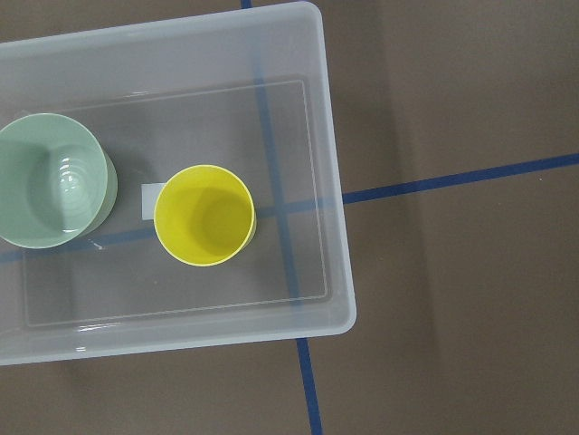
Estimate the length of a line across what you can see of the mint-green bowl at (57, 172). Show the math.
True span ~ 11.4 cm
Opposite edges: (58, 114), (58, 245)
Span in pixels = 245 - 114 = 131 px
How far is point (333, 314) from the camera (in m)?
0.328
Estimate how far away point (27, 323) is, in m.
0.402
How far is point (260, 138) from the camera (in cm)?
40.5
